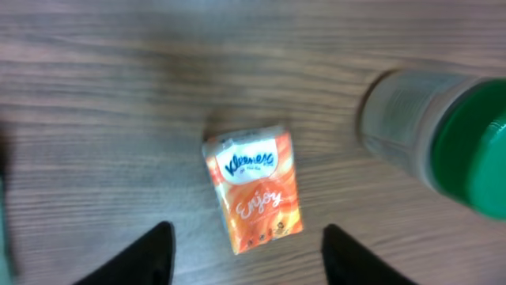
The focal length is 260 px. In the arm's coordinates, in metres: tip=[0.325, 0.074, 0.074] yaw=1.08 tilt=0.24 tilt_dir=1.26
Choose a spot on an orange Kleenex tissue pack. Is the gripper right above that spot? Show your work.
Orange Kleenex tissue pack: pixel (255, 188)
Where the gripper would land: (228, 167)
Gap right in the picture ≈ 0.016 m
Gap up in the picture ≈ -0.015 m
Picture right, in the arm's axes = (cos(yaw), sin(yaw)) = (cos(1.08), sin(1.08)) = (0.471, 0.882)
Picture up, in the arm's axes = (-sin(yaw), cos(yaw)) = (-0.882, 0.471)
Move = gap right · picture right + gap up · picture up = 0.016 · (0.471, 0.882) + (-0.015) · (-0.882, 0.471) = (0.021, 0.007) m
Goal = tip + move = (0.325, 0.074) + (0.021, 0.007) = (0.346, 0.081) m
Length of the move = √(0.021² + 0.007²) = 0.022 m
Lined up (within 0.02 m)? 0.022 ≥ 0.02, so no
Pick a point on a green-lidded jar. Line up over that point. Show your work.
Green-lidded jar: pixel (443, 142)
Where the gripper would land: (228, 167)
Gap right in the picture ≈ 0.098 m
Gap up in the picture ≈ 0.022 m
Picture right, in the arm's axes = (cos(yaw), sin(yaw)) = (cos(1.08), sin(1.08)) = (0.471, 0.882)
Picture up, in the arm's axes = (-sin(yaw), cos(yaw)) = (-0.882, 0.471)
Move = gap right · picture right + gap up · picture up = 0.098 · (0.471, 0.882) + 0.022 · (-0.882, 0.471) = (0.027, 0.097) m
Goal = tip + move = (0.325, 0.074) + (0.027, 0.097) = (0.352, 0.171) m
Length of the move = √(0.027² + 0.097²) = 0.101 m
Lined up before the move (within 0.02 m)? 0.101 ≥ 0.02, so no
